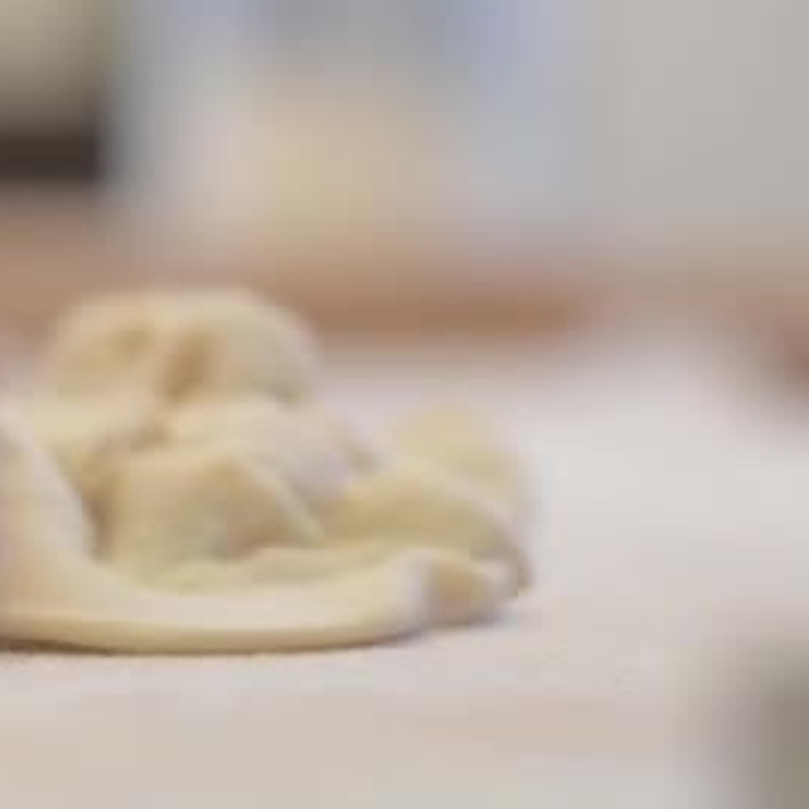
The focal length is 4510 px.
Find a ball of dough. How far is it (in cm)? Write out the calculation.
Pixel: (183, 346)
Opposite edges: (49, 343), (313, 349)
Span in pixels = sqrt((313 - 49)^2 + (349 - 343)^2) = 264 px
Actual span ≈ 4.3 cm
Depth = focal length * actual span / span in pixels = 4510 * 4.3 / 264 = 73.5 cm
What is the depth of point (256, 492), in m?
0.688
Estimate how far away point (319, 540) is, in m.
0.697
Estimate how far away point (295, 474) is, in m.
0.698
